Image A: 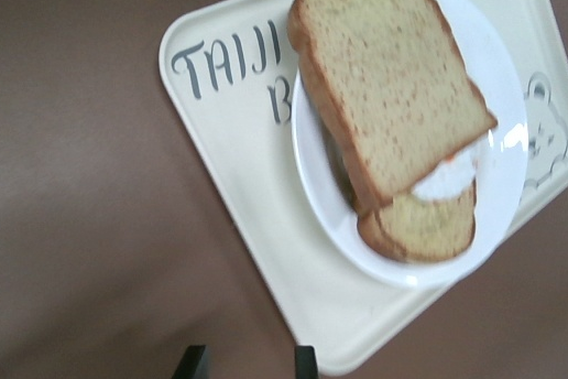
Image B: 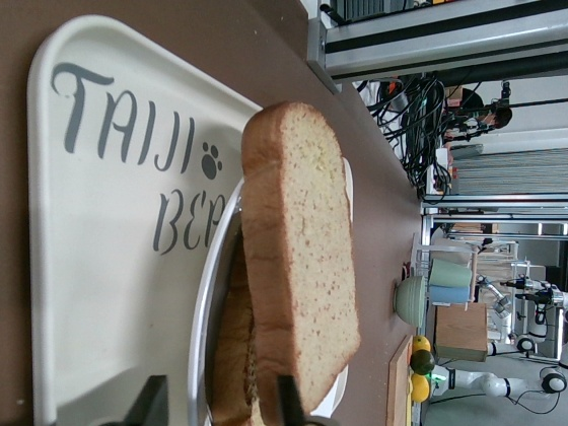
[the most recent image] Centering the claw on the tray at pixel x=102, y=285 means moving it 4.6 cm to the left and 4.8 cm up.
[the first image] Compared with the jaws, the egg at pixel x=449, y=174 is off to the right.
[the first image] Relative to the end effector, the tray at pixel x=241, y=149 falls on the left.
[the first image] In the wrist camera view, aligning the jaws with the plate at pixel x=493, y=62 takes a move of 18.5 cm to the right and 16.5 cm up.
